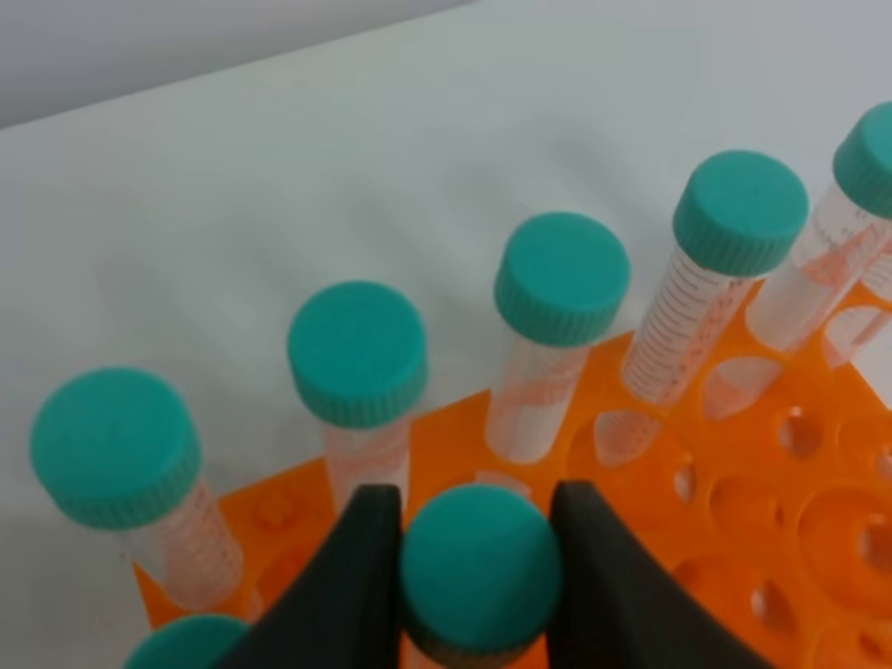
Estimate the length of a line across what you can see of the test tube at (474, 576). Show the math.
True size ≈ 2.0 cm
Opposite edges: (400, 576), (562, 576)
Size in pixels = 562 − 400 = 162 px
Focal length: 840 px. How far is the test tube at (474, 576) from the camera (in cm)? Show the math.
Distance = focal length × true size ÷ size in pixels = 840 × 2.0 ÷ 162 = 10.4 cm
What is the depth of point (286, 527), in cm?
17.3
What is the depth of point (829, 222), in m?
0.167
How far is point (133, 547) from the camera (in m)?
0.133
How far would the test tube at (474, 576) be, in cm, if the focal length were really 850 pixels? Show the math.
Distance = focal length × true size ÷ size in pixels = 850 × 2.0 ÷ 162 = 10.5 cm
